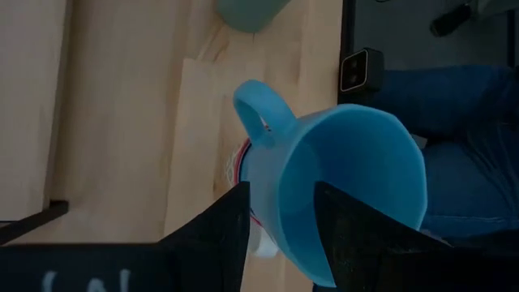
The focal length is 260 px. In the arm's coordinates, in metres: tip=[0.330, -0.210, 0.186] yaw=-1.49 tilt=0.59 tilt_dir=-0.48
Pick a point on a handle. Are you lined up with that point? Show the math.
Handle: at (272, 110)
Spot straight below the gripper: (213, 189)
Gap right in the image ≈ -0.004 m
Gap up in the image ≈ 0.036 m
Image right, in the arm's axes = (cos(yaw), sin(yaw)) = (cos(-1.49), sin(-1.49)) = (0.081, -0.997)
Image up, in the arm's axes = (-sin(yaw), cos(yaw)) = (0.997, 0.081)
Move = gap right · image right + gap up · image up = -0.004 · (0.081, -0.997) + 0.036 · (0.997, 0.081) = (0.036, 0.007) m
New position = tip + move = (0.330, -0.210) + (0.036, 0.007) = (0.366, -0.203) m
Length of the move = √(0.036² + 0.007²) = 0.037 m
Lined up (within 0.02 m)? 0.037 ≥ 0.02, so no
